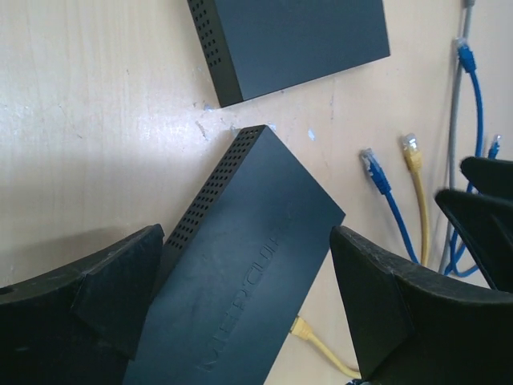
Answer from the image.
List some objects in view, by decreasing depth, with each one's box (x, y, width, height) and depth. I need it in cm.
1. blue ethernet cable: [444, 38, 40, 240], 35.2 cm
2. yellow ethernet cable: [402, 134, 28, 132], 32.1 cm
3. blue ethernet cable: [361, 148, 58, 116], 27.4 cm
4. yellow ethernet cable: [290, 316, 71, 63], 22.8 cm
5. black router box: [124, 126, 221, 259], 18.0 cm
6. black router box: [188, 0, 202, 107], 17.0 cm

